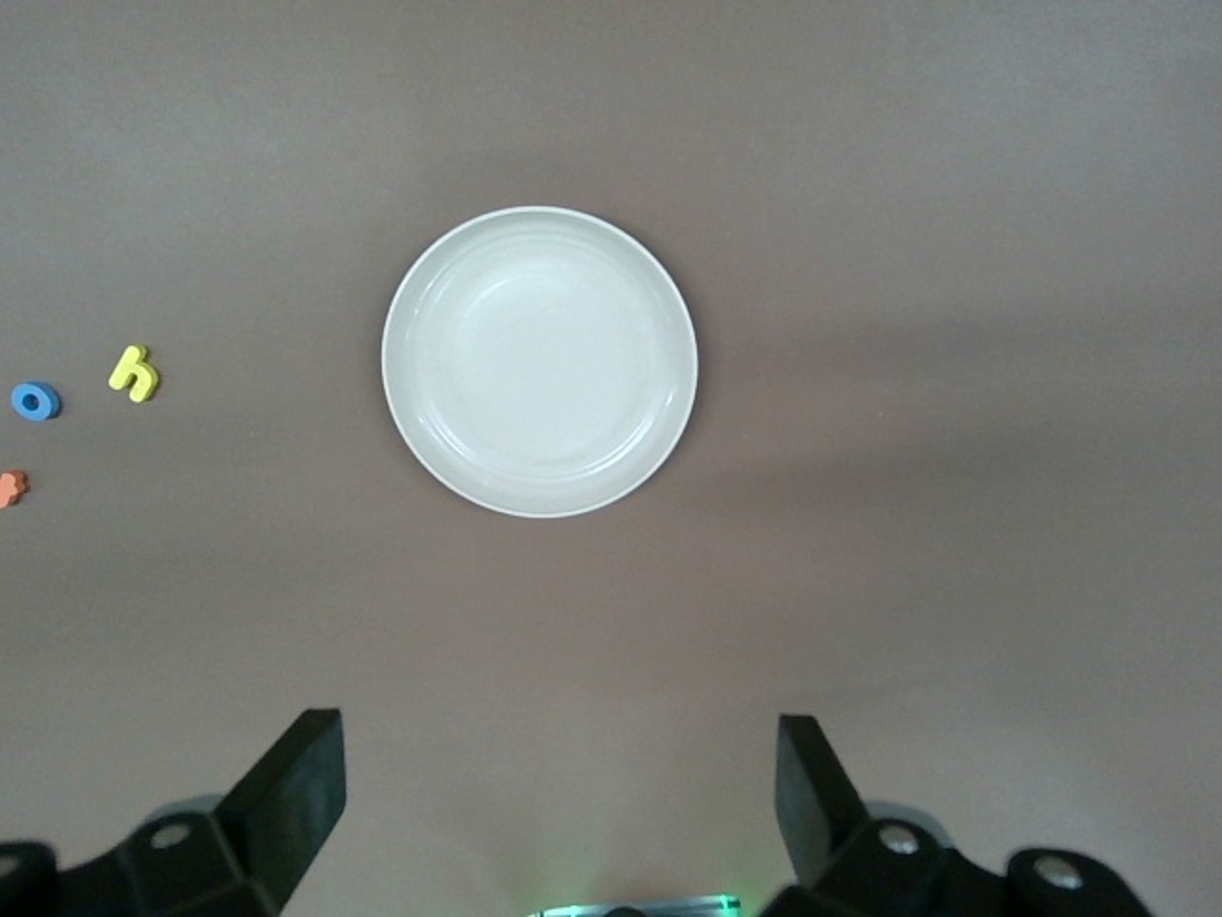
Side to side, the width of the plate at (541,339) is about 19.7 cm.
